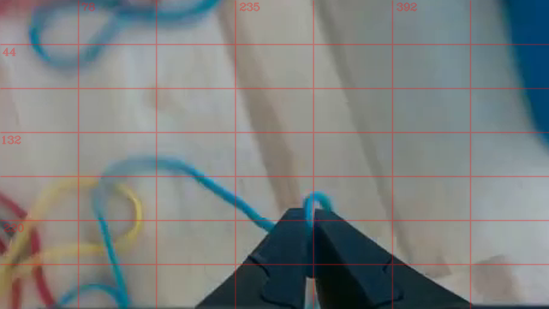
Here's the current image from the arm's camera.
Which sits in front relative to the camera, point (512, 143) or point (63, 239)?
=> Point (63, 239).
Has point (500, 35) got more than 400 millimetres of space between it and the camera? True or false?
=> False.
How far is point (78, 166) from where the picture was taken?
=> 154 millimetres.
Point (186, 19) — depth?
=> 167 millimetres.
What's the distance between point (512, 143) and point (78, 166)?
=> 185 millimetres.
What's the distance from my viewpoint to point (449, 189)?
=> 168 millimetres.
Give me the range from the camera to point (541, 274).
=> 166 millimetres.
